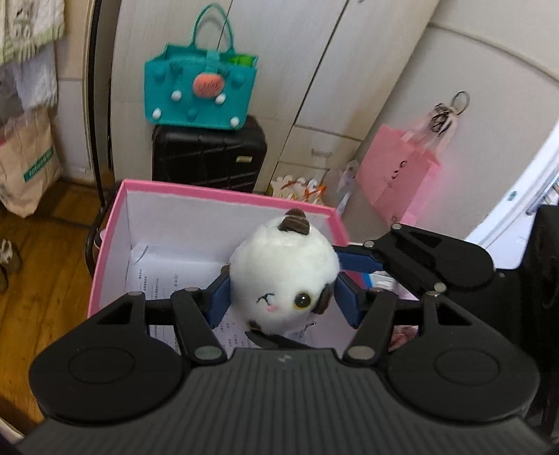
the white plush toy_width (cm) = 6.7
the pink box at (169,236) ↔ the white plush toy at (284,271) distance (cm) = 16.2
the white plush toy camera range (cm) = 12.9
